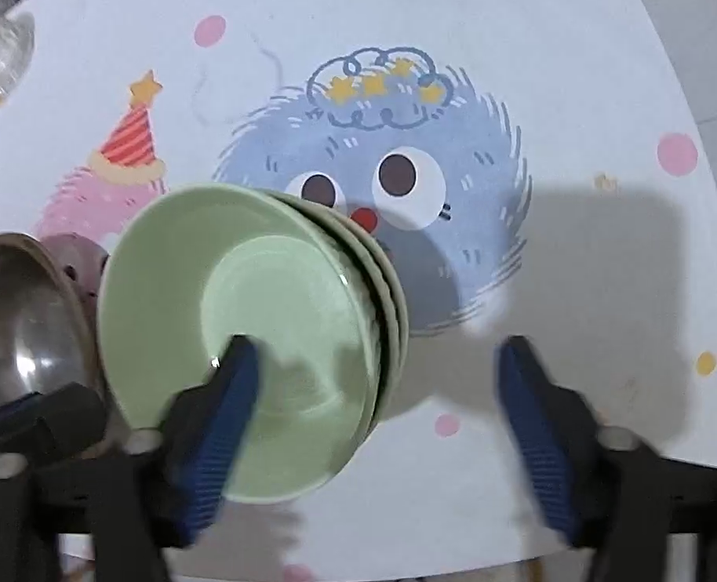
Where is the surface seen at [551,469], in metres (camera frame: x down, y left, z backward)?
(0.034, -0.035, -0.079)

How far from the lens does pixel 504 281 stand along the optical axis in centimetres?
23.2

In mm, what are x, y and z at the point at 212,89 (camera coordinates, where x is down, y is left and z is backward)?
(-122, 92, -269)

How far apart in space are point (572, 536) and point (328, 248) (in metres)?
0.107

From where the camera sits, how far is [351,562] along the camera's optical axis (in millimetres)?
262

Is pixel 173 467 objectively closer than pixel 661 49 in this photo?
Yes

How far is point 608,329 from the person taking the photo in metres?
0.220

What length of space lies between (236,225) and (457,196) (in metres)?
0.112

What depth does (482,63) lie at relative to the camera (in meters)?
0.228

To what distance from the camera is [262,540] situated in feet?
0.903

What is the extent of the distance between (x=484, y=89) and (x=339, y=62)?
83 mm

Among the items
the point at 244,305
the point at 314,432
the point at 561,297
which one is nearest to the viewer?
the point at 314,432

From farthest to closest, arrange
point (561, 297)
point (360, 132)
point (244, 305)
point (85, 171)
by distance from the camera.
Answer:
point (85, 171), point (360, 132), point (561, 297), point (244, 305)

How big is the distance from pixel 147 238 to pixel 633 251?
8.81 inches

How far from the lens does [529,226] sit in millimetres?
228

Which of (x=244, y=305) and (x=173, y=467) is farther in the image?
(x=244, y=305)

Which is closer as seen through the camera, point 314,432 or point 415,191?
point 314,432

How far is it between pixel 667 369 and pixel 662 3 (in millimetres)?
976

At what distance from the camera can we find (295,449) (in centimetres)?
17.8

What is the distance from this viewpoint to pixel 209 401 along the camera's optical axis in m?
0.092

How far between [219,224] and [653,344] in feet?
0.706

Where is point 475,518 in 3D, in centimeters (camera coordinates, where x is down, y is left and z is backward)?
(12.8, -6.3, -24.2)

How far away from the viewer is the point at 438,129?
0.776 feet
